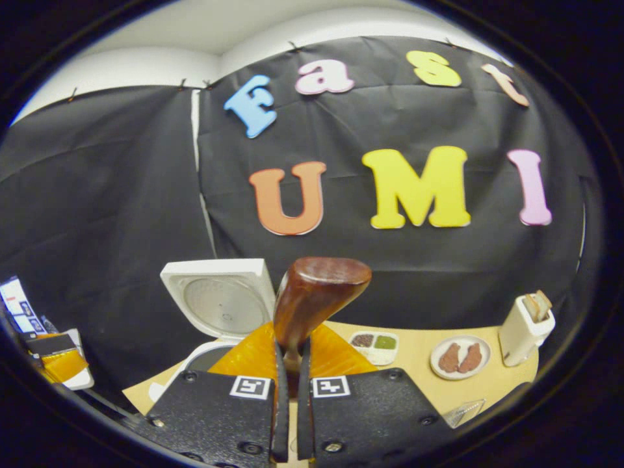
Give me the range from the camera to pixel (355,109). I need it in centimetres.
The distance between the lens and pixel (355,109) is 63.8 centimeters.
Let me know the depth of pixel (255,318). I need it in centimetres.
The estimated depth of pixel (255,318) from the camera is 36.2 centimeters.
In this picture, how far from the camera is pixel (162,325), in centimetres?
From the lens, pixel (162,325) is about 93.3 centimeters away.
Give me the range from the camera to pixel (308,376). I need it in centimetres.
In this image, the depth of pixel (308,376) is roughly 7.1 centimeters.
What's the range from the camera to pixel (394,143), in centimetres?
The camera's distance to pixel (394,143) comes out to 62.3 centimeters.
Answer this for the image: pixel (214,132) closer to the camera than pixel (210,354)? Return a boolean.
false
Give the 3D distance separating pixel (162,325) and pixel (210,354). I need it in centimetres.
The distance from pixel (162,325) to pixel (210,354) is 95.0 centimeters.
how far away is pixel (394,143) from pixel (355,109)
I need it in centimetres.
Taking depth into account, pixel (355,109) and pixel (394,143) are 20.5 centimeters apart.
